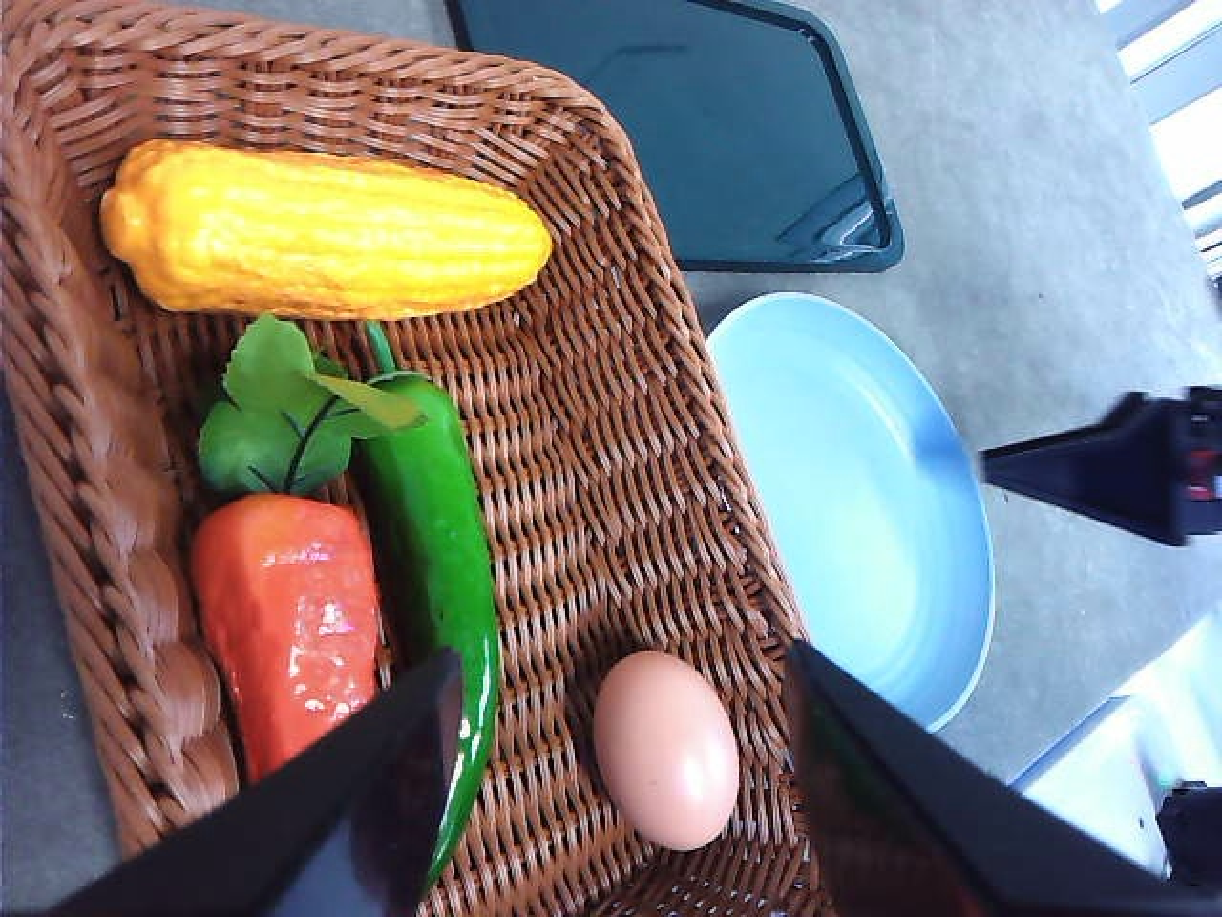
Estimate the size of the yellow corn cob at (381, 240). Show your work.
Actual size ~ 13.1 cm
Edge pixels: (102, 220), (548, 252)
Size in pixels = sqrt((548 - 102)**2 + (252 - 220)**2) = 447 px
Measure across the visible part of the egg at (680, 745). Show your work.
Actual size ~ 4.1 cm
Edge pixels: (602, 772), (729, 729)
Size in pixels = sqrt((729 - 602)**2 + (772 - 729)**2) = 134 px
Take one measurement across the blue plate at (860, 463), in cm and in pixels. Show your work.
Actual size ~ 20.5 cm
Edge pixels: (798, 295), (950, 716)
Size in pixels = sqrt((950 - 798)**2 + (716 - 295)**2) = 448 px
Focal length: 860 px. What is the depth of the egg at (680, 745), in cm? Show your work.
Distance = focal length * actual size / size in pixels = 860 * 4.1 / 134 = 26.3 cm
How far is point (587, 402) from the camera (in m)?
0.311
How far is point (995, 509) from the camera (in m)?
0.503
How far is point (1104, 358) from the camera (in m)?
0.657
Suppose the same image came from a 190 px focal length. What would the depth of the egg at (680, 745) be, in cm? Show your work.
Distance = focal length * actual size / size in pixels = 190 * 4.1 / 134 = 5.8 cm
